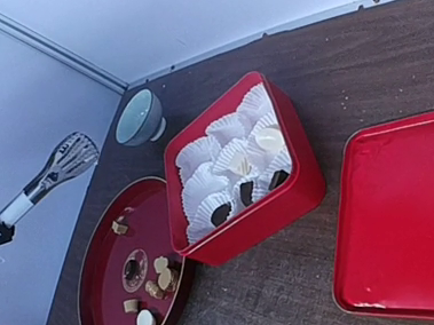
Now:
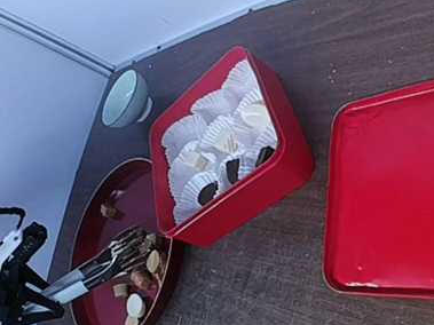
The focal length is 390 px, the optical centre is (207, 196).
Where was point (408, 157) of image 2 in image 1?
[416, 183]
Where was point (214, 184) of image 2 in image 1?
[228, 205]
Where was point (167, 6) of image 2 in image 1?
[183, 27]
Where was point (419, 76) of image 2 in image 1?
[429, 104]
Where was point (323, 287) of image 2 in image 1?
[332, 307]
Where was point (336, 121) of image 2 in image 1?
[348, 147]
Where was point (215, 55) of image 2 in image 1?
[230, 78]
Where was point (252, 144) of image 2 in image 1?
[266, 167]
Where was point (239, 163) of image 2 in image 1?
[253, 185]
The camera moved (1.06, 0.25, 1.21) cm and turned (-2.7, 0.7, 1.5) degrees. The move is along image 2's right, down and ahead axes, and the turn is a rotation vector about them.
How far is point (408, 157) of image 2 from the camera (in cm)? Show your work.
Match in image 1: (416, 183)
Lens distortion: too large to triangulate
Depth by eye: about 31.0 cm
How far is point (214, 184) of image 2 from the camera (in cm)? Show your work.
Match in image 1: (228, 205)
Lens distortion: small
Corrected for the turn = (228, 205) rotated by (2.7, -0.7, -1.5) degrees = (223, 186)
Parallax in x = 223 - 214 = 9 px, too small to triangulate
Depth by eye: about 46.1 cm
